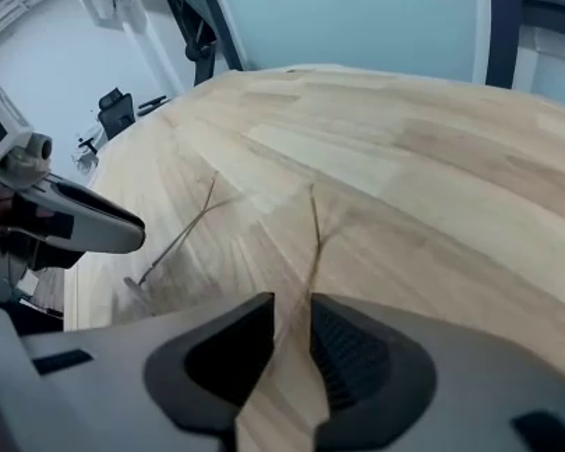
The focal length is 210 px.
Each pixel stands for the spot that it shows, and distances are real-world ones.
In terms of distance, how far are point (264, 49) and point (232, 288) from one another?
1.46 metres

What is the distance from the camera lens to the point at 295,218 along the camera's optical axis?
18.8 cm

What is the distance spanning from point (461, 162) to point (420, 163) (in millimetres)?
43

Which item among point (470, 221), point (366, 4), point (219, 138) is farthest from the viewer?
point (366, 4)

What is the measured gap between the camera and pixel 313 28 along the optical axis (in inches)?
27.30

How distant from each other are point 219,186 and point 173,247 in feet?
0.30

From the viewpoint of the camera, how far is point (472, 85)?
0.758ft

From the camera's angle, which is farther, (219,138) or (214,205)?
(219,138)

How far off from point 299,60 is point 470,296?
48.97 inches

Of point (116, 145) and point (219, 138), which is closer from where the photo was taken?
point (219, 138)

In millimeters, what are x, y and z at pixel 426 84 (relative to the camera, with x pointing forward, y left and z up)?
(270, -257, 243)

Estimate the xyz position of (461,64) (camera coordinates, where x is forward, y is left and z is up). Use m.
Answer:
(0.402, -0.564, 0.480)

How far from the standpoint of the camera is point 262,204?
21.2 centimetres

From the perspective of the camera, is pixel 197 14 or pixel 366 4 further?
pixel 197 14

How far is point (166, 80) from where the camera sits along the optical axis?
202.6cm

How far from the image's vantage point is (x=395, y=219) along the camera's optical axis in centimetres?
15.4

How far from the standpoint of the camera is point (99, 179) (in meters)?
0.46

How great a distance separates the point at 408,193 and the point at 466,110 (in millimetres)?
194

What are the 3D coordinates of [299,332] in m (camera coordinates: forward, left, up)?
(0.131, -0.010, -0.069)

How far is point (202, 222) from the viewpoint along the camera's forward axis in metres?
0.22

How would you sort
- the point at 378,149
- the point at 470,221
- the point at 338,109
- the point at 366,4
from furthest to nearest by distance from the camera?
the point at 366,4, the point at 338,109, the point at 378,149, the point at 470,221

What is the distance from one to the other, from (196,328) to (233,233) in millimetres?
130

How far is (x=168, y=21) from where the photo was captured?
132.1 cm
